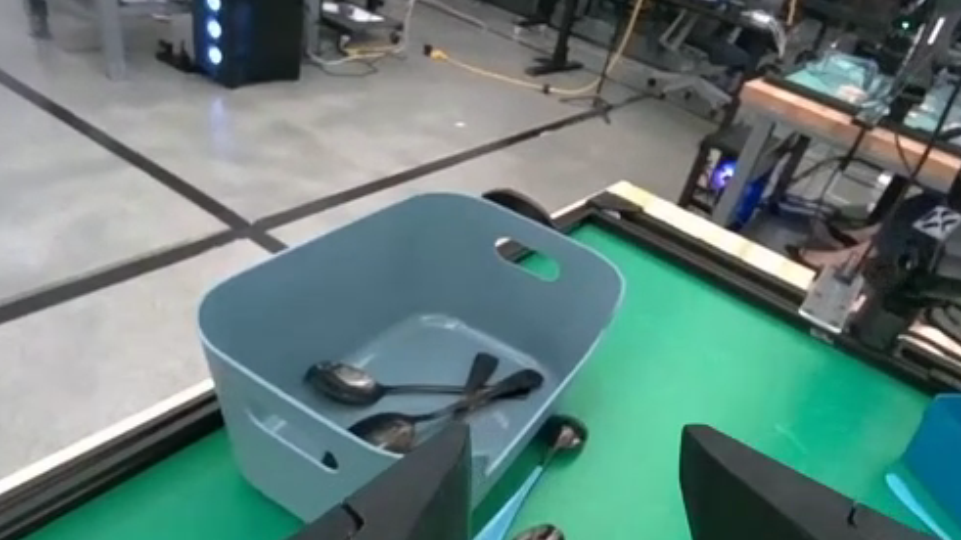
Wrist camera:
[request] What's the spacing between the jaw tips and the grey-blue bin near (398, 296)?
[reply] Approximately 43.6 cm.
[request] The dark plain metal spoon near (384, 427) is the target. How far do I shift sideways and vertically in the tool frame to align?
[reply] You'd move 10.3 cm to the left and 14.6 cm down.
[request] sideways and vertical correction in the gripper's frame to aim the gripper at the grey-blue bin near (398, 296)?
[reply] Aligning the claw with the grey-blue bin near (398, 296) in the end effector's frame takes 11.2 cm to the left and 8.9 cm down.
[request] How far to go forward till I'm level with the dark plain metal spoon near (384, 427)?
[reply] Approx. 28.8 cm.
